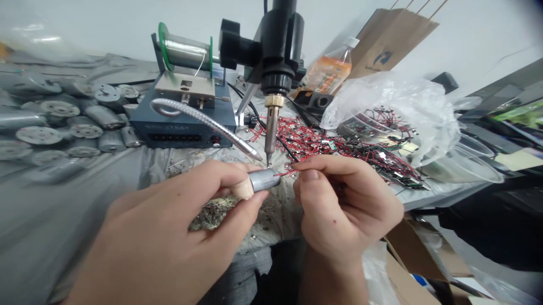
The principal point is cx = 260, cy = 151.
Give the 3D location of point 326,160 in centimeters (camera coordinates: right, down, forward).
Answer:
(4.9, 0.9, 10.0)

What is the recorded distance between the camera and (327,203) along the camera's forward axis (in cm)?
8.8

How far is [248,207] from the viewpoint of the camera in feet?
0.326

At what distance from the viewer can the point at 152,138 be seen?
0.556 ft

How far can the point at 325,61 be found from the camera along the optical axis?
344mm

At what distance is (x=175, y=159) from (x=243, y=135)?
4.95 inches

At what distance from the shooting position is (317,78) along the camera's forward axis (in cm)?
38.0

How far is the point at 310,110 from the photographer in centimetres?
36.1

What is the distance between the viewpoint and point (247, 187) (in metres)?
0.096

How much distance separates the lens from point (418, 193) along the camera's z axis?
0.268 meters

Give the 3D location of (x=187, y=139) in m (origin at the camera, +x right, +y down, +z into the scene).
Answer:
(-0.100, -0.023, 0.185)

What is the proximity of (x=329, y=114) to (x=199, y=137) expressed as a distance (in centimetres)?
27.8

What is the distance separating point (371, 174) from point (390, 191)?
20 millimetres

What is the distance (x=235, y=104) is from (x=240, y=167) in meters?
0.279

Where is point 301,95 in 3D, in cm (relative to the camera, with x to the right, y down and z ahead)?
(12.7, -22.7, 40.5)

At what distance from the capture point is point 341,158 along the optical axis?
100 mm
